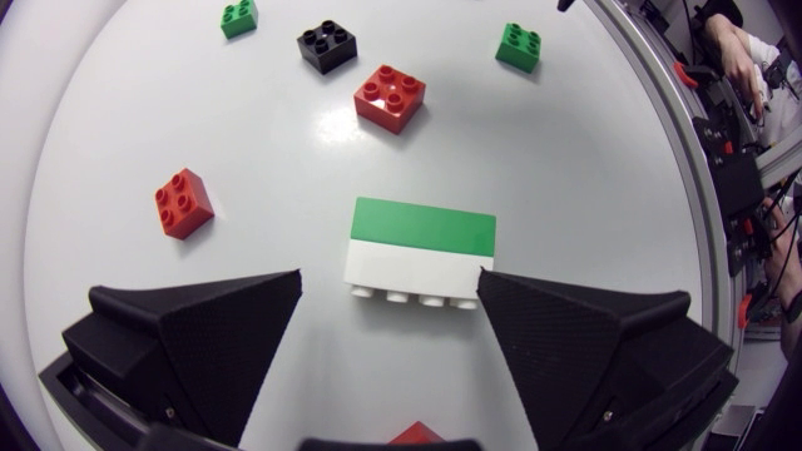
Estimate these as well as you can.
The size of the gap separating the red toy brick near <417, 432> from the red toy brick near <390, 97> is 16 centimeters.
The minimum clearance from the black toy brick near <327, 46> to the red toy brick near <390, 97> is 3 centimeters.
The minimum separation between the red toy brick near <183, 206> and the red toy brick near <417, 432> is 16 centimeters.
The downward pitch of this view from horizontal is 77 deg.
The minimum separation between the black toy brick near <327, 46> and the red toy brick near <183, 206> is 11 centimeters.
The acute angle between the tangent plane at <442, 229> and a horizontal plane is 1 deg.
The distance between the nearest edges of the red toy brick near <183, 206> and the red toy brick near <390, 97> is 10 centimeters.
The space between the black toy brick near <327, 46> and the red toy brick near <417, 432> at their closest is 22 centimeters.
